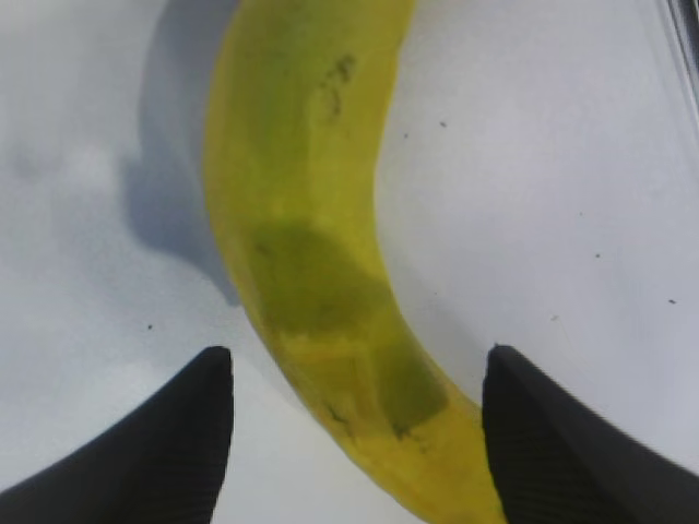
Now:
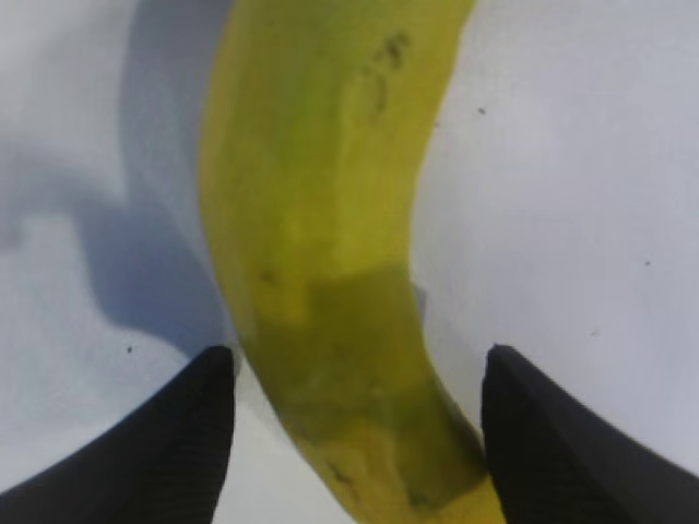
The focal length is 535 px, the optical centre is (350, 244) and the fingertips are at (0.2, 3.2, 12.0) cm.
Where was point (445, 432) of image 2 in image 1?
[418, 373]
